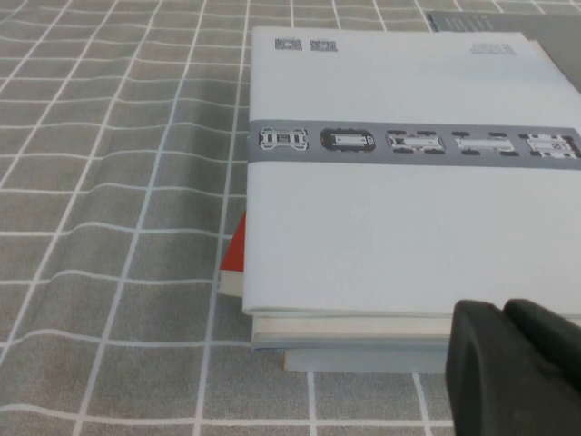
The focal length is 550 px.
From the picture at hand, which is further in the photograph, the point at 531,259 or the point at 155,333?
the point at 155,333

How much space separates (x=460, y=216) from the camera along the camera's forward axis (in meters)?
0.260

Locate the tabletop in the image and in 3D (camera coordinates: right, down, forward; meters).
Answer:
(110, 228), at (-0.103, 0.002, 0.326)

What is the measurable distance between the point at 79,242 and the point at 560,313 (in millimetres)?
247

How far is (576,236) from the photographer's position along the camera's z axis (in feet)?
0.835

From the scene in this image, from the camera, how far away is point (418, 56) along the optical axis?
1.303ft

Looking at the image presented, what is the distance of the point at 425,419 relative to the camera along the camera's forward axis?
0.239 meters

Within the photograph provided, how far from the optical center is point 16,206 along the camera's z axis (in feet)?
1.137

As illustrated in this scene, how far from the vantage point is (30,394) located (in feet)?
0.795

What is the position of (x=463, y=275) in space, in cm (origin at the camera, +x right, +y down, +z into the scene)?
(7.5, 2.1, 23.3)

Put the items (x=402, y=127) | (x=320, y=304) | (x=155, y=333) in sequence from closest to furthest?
(x=320, y=304)
(x=155, y=333)
(x=402, y=127)

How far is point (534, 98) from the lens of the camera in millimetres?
354

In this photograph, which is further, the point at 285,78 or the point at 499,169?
the point at 285,78

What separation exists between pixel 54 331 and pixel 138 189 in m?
0.118

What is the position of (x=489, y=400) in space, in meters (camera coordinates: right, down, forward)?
(0.027, 0.023, 0.074)

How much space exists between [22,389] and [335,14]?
20.11 inches

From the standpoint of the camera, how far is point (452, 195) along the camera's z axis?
0.272 metres

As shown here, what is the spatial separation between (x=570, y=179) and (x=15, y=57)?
47.7 centimetres
